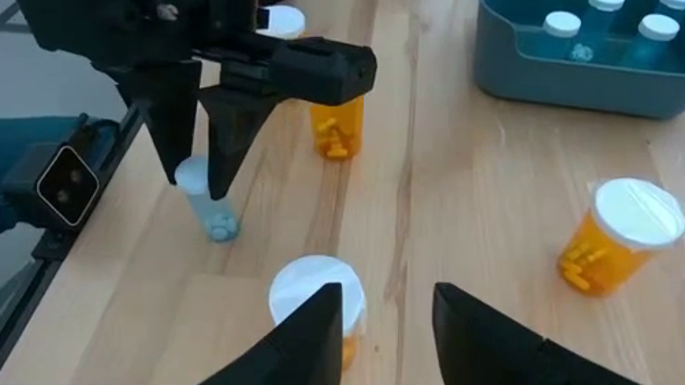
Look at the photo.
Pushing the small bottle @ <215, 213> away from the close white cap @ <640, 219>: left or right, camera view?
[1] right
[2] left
2
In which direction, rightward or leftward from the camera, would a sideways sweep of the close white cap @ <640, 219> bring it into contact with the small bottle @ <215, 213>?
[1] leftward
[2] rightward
1
